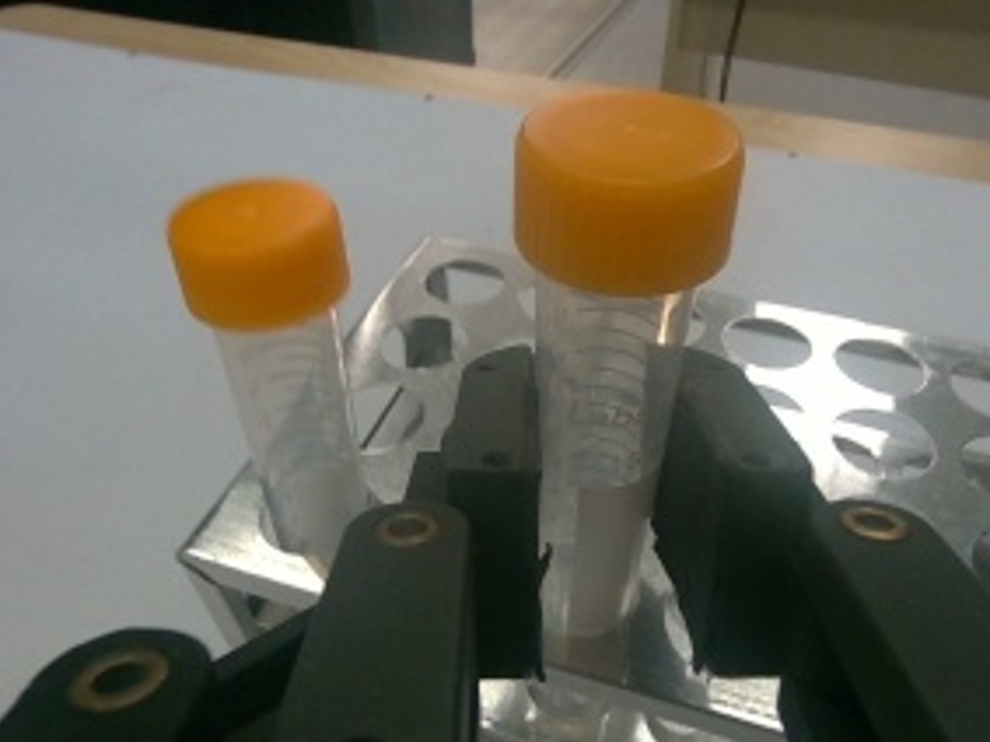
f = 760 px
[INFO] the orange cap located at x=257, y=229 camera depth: 91 millimeters
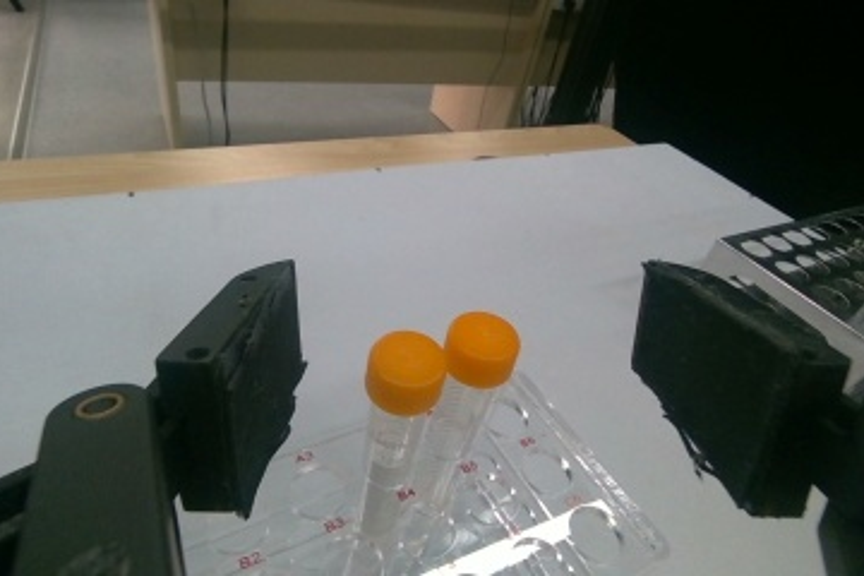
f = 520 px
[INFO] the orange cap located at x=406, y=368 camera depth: 132 millimeters
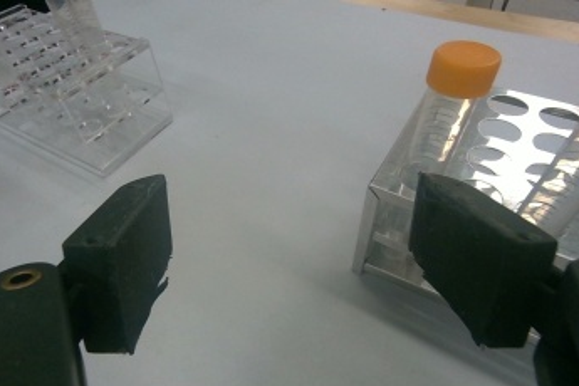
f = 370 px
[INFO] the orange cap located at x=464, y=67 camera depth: 114 millimeters
